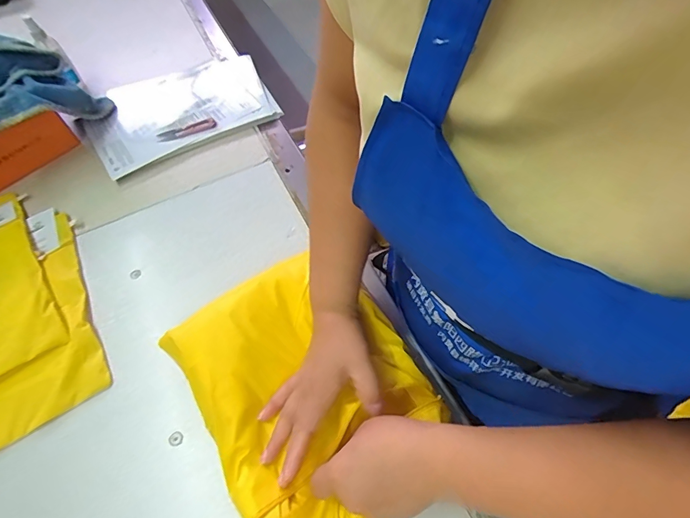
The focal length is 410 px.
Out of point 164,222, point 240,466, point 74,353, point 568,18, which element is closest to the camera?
point 568,18

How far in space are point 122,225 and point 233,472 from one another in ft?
1.364

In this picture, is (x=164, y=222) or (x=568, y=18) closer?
(x=568, y=18)

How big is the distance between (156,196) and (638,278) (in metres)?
0.648

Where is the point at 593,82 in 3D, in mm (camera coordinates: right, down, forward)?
(94, -67, 155)

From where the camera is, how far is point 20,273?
569 millimetres

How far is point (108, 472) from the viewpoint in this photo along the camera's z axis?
17.16 inches

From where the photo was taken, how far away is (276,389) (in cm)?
42.1

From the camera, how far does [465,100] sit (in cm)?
18.7

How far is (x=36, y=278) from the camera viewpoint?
561 millimetres

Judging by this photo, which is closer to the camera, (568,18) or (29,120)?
(568,18)

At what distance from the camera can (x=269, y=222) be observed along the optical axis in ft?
1.984

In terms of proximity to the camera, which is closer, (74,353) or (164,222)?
(74,353)

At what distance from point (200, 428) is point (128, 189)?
1.362 ft

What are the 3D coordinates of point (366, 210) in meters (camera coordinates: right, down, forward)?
(0.014, -0.032, 0.275)

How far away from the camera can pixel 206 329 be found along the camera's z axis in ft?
1.469

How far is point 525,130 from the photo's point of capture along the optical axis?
0.575 feet

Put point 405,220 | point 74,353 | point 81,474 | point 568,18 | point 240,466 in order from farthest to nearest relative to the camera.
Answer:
point 74,353, point 81,474, point 240,466, point 405,220, point 568,18

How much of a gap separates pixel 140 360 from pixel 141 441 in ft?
0.304

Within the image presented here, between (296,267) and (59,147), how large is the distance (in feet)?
1.750

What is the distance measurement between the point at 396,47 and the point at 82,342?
0.502 meters

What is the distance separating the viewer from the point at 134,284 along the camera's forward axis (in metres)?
0.560

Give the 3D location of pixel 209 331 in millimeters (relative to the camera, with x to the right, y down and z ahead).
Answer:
(-148, 79, 444)
